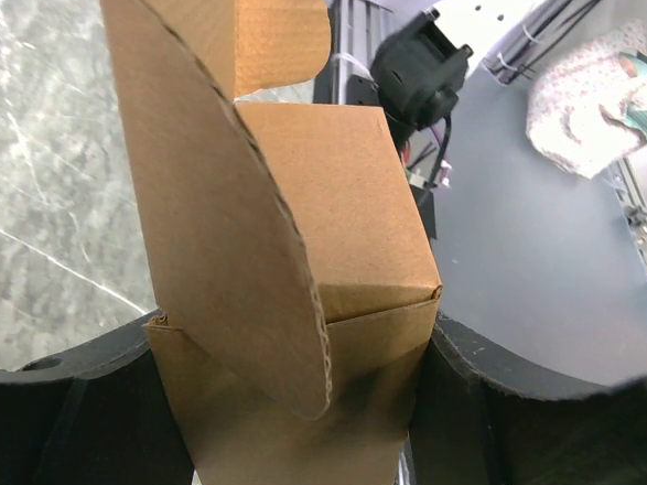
The depth of the point at (x=279, y=4) is 5.8 inches.
From where the picture was taken, the point at (x=249, y=54) is about 5.8 inches away.
Comparing the point at (x=365, y=249) and the point at (x=488, y=327), the smaller distance from the camera belongs to the point at (x=365, y=249).
The distance separating the point at (x=588, y=302) and the point at (x=249, y=54) is roughly 21.5 inches.
Relative to the point at (x=450, y=345), the point at (x=394, y=135) is further back by 14.7 inches.
The point at (x=588, y=302) has a depth from the camera of 21.1 inches.
